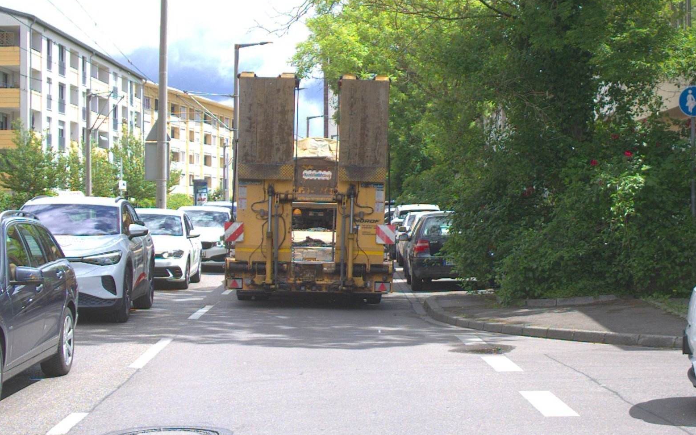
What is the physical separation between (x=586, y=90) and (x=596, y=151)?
0.97m

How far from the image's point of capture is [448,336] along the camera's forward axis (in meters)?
18.8

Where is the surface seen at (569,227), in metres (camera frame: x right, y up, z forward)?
(3.14, -0.14, 21.62)

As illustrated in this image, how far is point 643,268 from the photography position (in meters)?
20.6

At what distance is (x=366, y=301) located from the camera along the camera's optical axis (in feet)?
78.8

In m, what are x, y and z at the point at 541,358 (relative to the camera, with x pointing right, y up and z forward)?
(1.97, -1.43, 15.62)

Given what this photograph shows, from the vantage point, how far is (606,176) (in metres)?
21.6

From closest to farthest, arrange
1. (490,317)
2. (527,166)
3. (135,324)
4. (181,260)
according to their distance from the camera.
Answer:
(135,324) → (490,317) → (527,166) → (181,260)

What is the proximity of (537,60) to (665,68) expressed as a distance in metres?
2.71

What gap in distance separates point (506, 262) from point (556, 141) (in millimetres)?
2233

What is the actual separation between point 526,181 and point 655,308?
3353mm

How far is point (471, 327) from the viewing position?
19.7 metres

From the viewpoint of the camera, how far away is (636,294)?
69.2 ft

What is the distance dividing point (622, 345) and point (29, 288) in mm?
7419

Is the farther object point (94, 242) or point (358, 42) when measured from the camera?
point (358, 42)

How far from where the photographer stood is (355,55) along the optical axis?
47562 millimetres

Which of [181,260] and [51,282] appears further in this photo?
[181,260]

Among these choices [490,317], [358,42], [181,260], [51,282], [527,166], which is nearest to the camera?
[51,282]

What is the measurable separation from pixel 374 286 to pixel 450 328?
248 cm

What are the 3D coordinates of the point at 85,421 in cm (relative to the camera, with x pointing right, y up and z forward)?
(-191, -148, 1117)

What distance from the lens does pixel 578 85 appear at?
889 inches

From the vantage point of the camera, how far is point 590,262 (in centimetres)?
2116

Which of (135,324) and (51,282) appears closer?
(51,282)
